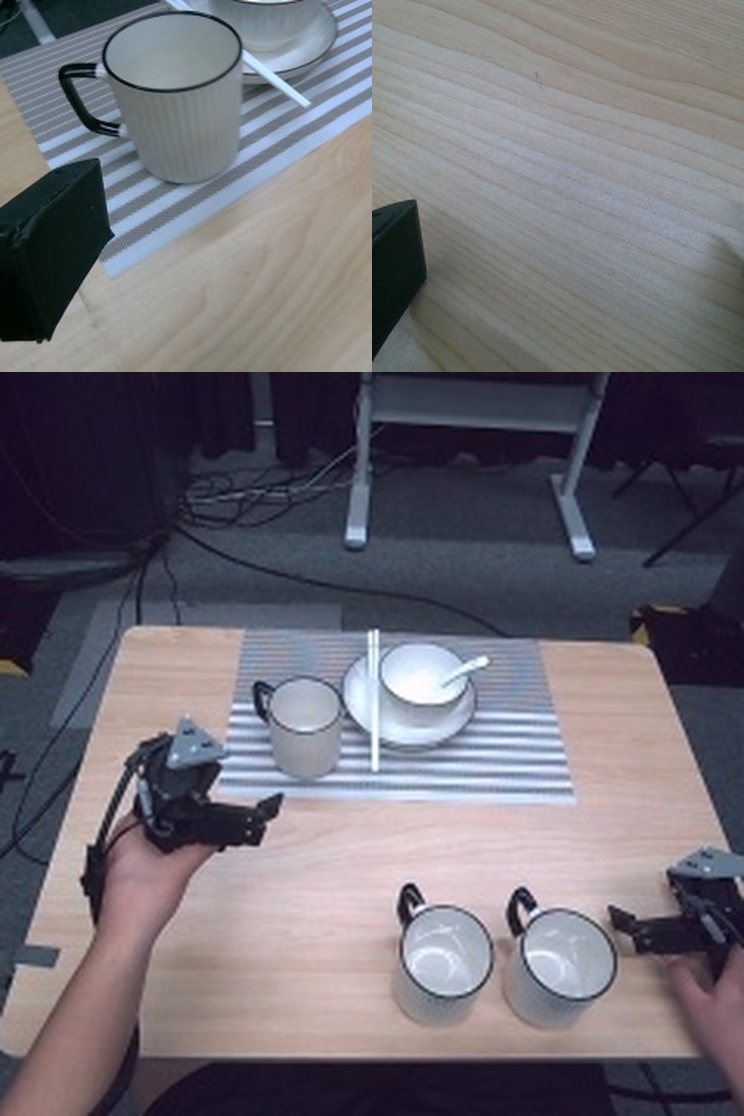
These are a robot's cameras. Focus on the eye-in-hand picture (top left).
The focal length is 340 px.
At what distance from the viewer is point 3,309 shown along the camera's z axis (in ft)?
0.231

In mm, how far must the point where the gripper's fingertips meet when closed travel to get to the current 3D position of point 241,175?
167

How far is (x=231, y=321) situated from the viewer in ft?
0.687

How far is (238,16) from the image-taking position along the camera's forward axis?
305mm

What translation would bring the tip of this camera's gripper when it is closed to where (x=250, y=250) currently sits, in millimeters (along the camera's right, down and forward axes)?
(26, 50, 128)

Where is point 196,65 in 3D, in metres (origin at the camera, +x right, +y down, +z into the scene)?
(0.009, -0.096, 0.270)

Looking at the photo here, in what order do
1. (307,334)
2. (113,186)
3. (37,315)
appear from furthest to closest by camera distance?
1. (113,186)
2. (307,334)
3. (37,315)

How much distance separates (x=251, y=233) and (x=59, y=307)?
181 mm

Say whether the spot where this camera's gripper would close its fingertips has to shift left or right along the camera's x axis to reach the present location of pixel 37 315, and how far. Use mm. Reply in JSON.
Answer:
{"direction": "left", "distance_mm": 49}

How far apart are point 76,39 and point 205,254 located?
1.017 feet

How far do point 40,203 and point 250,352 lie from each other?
17.0 centimetres

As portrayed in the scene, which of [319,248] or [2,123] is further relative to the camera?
[2,123]

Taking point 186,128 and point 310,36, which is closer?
point 186,128

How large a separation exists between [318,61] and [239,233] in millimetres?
184

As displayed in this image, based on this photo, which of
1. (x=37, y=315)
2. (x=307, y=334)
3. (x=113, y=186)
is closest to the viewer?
(x=37, y=315)

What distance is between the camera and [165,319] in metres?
0.216

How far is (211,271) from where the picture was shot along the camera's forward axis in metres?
0.229

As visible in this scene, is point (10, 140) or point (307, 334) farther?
point (10, 140)

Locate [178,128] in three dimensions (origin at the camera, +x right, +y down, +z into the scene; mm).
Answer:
(-4, -36, 214)

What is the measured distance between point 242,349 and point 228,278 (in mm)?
45

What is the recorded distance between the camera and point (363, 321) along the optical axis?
0.644 feet

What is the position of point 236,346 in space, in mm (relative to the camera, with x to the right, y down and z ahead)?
(31, 97, 200)

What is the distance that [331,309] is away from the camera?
20.4 cm

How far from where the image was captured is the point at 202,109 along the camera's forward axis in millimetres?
204

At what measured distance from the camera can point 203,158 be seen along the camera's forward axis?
0.797ft

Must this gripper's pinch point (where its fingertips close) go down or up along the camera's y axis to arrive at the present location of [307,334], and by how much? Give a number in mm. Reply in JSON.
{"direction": "down", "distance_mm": 96}

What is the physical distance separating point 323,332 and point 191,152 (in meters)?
0.144
